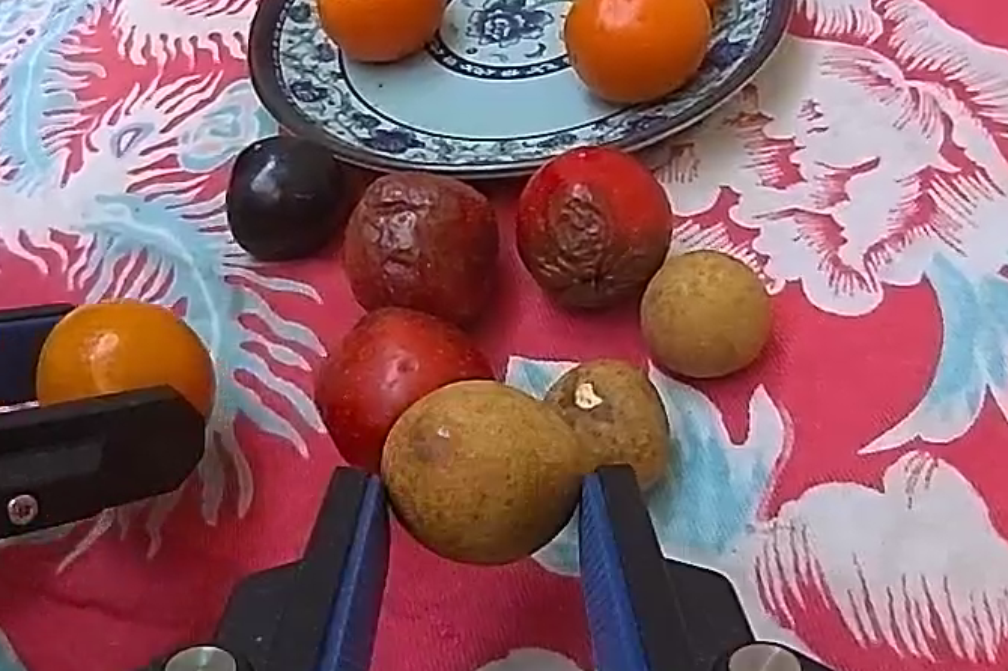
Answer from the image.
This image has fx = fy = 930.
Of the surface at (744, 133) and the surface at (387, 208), the surface at (744, 133) is lower.
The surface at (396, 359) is 3 centimeters above the table.
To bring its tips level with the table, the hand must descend 3 centimeters.
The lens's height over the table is 15 centimeters.
